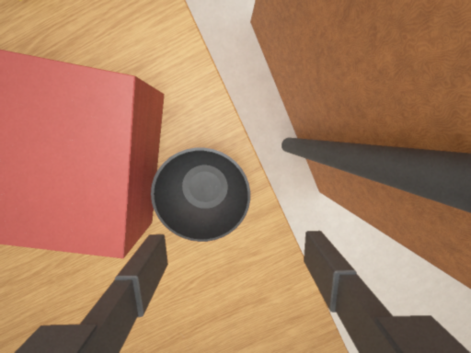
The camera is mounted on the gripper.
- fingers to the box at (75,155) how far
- From the end effector fingertips to the box at (75,155) it is 6.3 in.
